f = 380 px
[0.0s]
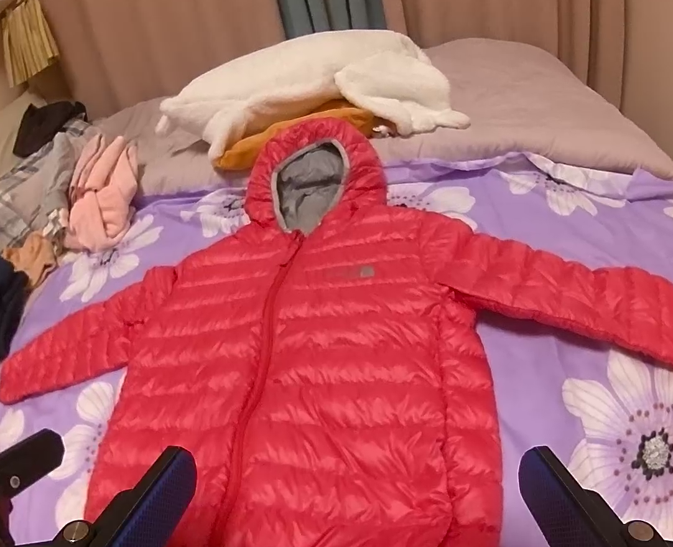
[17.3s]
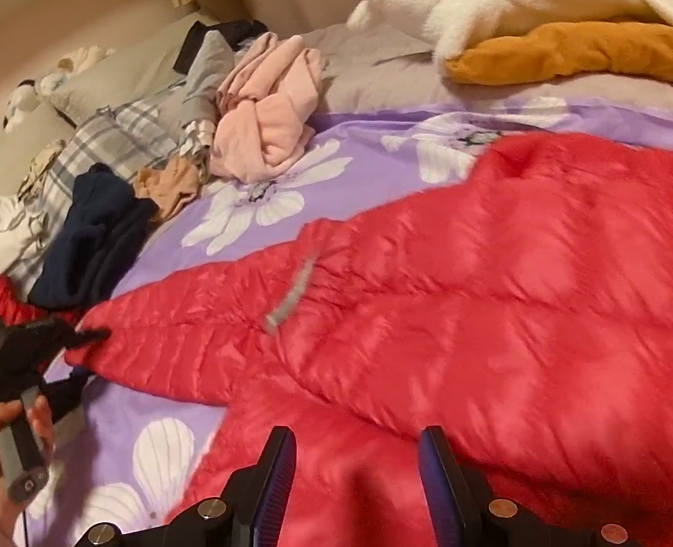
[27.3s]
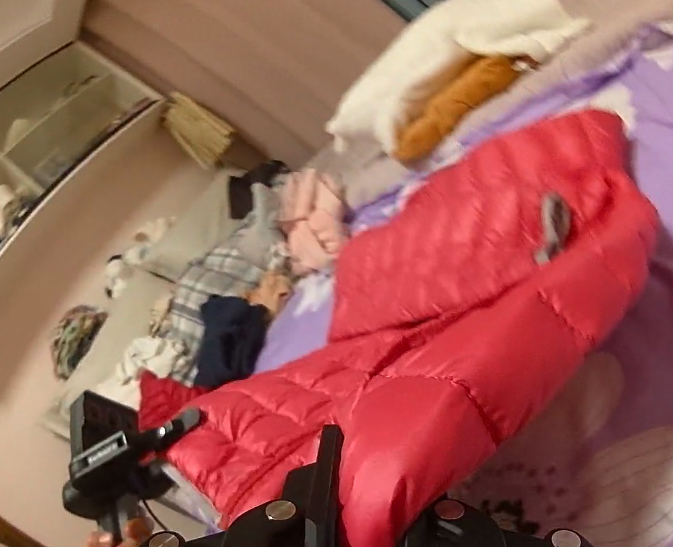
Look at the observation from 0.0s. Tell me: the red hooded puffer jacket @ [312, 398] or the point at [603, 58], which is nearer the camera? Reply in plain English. The red hooded puffer jacket @ [312, 398], by the look of it.
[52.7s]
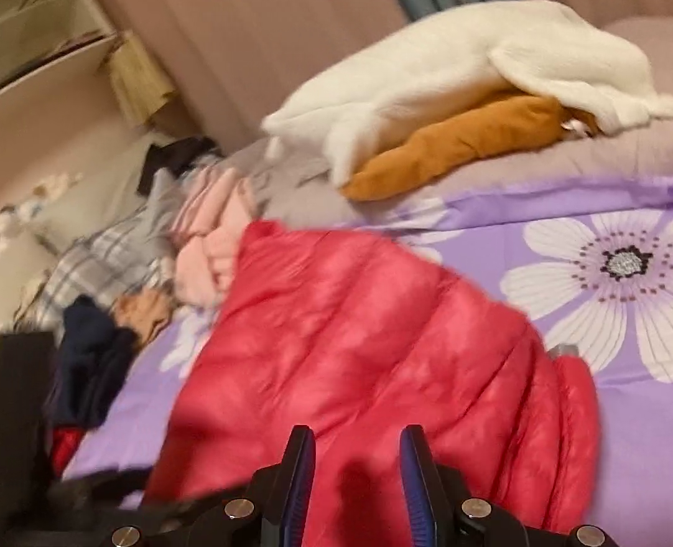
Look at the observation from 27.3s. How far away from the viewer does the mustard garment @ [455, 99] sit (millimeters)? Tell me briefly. Estimated at 622 mm.
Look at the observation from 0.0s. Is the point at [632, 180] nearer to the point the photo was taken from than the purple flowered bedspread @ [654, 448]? nope
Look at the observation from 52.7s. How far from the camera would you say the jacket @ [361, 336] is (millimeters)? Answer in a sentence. It's 177 mm away.
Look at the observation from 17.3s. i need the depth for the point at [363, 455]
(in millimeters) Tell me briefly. 152 mm, roughly.
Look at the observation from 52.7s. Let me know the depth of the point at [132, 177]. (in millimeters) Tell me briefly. 1304 mm or so.
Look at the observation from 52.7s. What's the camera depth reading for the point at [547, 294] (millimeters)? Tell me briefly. Looks like 286 mm.
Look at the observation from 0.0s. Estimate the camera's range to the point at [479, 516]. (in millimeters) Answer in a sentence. It's roughly 214 mm from the lens.
